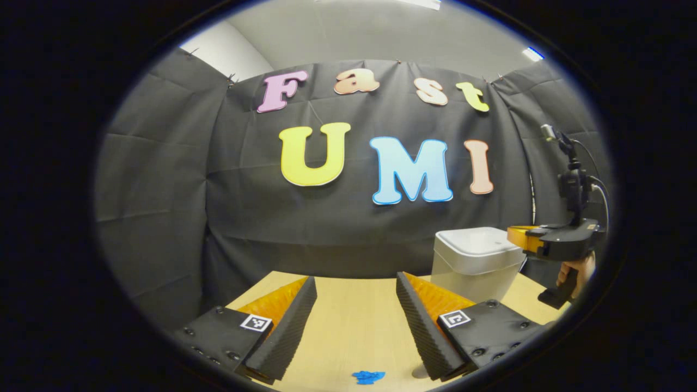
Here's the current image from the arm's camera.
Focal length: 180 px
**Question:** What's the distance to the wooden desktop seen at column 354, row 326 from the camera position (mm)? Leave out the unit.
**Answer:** 398

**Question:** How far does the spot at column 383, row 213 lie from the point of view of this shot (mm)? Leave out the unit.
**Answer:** 722

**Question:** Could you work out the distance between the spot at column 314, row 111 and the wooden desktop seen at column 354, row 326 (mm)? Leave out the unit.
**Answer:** 1026

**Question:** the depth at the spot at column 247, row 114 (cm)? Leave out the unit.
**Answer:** 77.0

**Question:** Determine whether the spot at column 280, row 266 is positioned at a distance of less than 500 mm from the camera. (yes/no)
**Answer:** No

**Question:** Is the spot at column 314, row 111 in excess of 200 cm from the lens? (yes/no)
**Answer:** No

